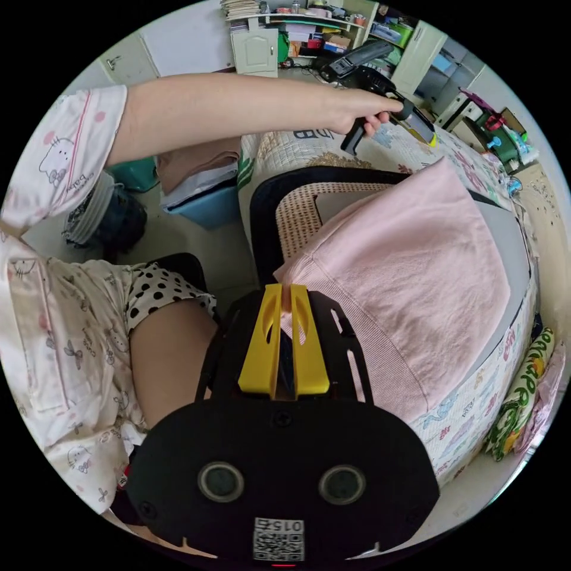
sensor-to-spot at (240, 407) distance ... 4.7 cm
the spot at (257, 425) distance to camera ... 4.3 cm
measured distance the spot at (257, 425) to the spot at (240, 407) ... 0.8 cm
